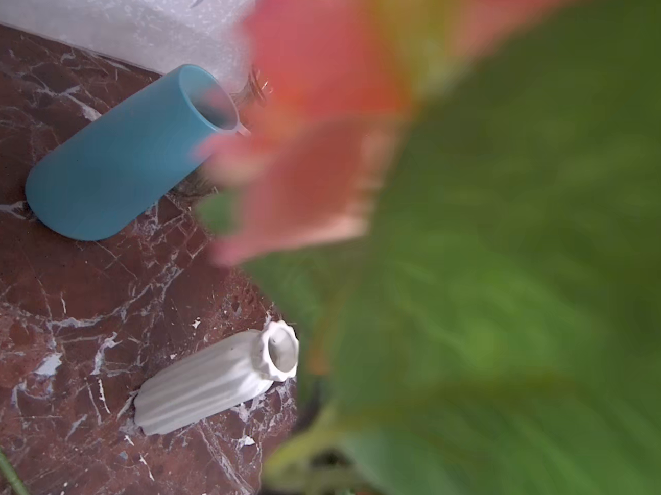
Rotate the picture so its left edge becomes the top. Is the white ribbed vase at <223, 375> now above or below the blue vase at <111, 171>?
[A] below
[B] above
A
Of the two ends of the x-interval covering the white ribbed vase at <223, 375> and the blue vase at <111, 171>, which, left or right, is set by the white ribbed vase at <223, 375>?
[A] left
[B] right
B
